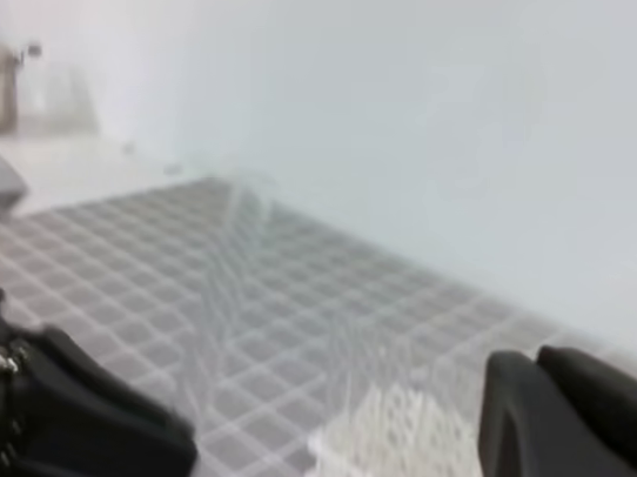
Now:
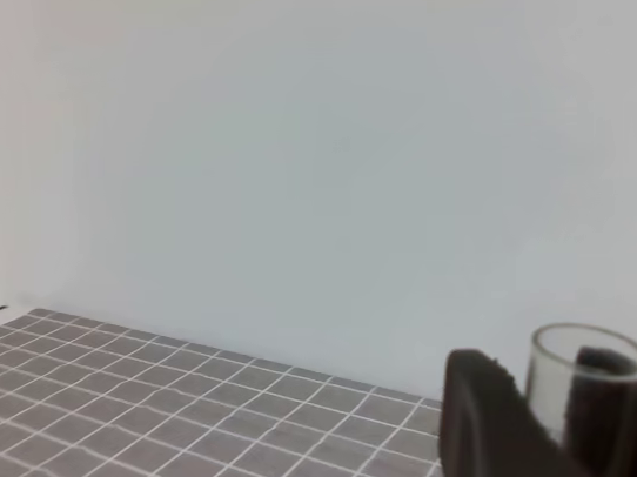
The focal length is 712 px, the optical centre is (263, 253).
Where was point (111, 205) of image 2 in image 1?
[294, 102]
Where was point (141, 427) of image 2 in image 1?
[296, 279]
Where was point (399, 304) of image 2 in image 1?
[522, 231]
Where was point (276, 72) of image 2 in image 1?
[469, 19]
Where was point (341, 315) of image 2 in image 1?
[470, 231]
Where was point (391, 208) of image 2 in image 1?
[538, 152]
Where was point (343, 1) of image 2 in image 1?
out of view
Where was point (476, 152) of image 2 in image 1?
[623, 120]
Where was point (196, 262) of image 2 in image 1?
[356, 164]
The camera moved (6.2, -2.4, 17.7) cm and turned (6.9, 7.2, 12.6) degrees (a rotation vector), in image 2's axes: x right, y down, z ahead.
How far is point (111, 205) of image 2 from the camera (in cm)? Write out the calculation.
In image 1: (294, 102)
Lens distortion: small
Without the rotation = (294, 102) rotated by (-6.9, -7.2, -12.6) degrees = (181, 195)
Parallax in x = 181 − 111 = 70 px
Pixels from centre = 181 − 263 = -82 px
Depth = (focal length × move right − pixels from centre × move ahead) ÷ parallax = (712 × 6.2 − (-82) × 17.7) ÷ 70 = (4414.4 − (-1451.4)) ÷ 70 = 5865.8 ÷ 70 = 83.8 cm
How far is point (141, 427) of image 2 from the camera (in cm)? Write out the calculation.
In image 1: (296, 279)
Lens distortion: small
Without the rotation = (296, 279) rotated by (-6.9, -7.2, -12.6) degrees = (221, 367)
Parallax in x = 221 − 141 = 80 px
Pixels from centre = 221 − 263 = -42 px
Depth = (focal length × move right − pixels from centre × move ahead) ÷ parallax = (712 × 6.2 − (-42) × 17.7) ÷ 80 = (4414.4 − (-743.4)) ÷ 80 = 5157.8 ÷ 80 = 64.5 cm
